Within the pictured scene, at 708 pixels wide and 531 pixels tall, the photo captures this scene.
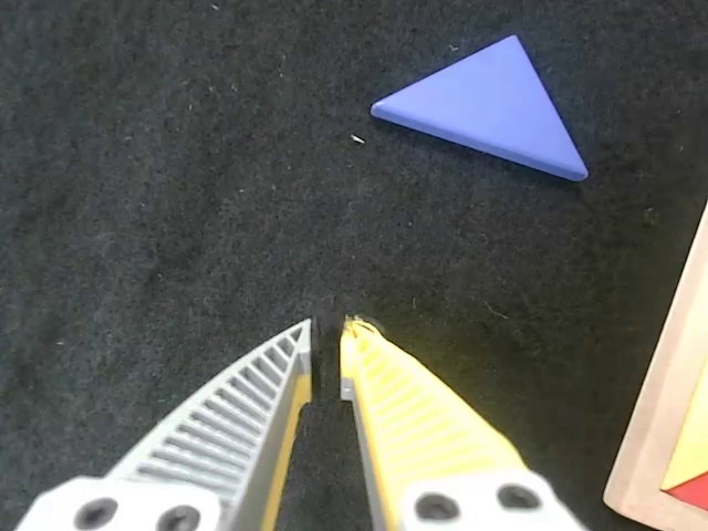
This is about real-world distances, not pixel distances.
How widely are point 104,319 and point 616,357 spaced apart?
0.15m

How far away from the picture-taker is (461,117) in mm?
144

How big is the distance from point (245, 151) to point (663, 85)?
12.9 cm

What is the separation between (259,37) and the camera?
0.15 meters

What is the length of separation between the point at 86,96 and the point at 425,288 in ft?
0.38

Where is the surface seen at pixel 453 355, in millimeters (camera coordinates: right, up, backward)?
(33, -29, -149)

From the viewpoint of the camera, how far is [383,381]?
0.11m

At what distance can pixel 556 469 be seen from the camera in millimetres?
148

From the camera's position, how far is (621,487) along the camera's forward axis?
14.4 cm

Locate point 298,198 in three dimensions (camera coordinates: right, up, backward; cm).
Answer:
(-1.3, 1.8, -15.1)

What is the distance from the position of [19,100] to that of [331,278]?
10.8 cm

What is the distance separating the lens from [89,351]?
148mm

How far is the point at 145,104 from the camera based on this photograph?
15.2 cm

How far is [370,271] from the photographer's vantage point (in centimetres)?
15.0

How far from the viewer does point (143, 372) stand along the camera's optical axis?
148 mm

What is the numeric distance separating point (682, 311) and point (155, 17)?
181 mm

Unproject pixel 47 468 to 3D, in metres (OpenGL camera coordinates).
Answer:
(-0.086, -0.061, -0.146)

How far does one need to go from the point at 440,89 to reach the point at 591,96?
48mm
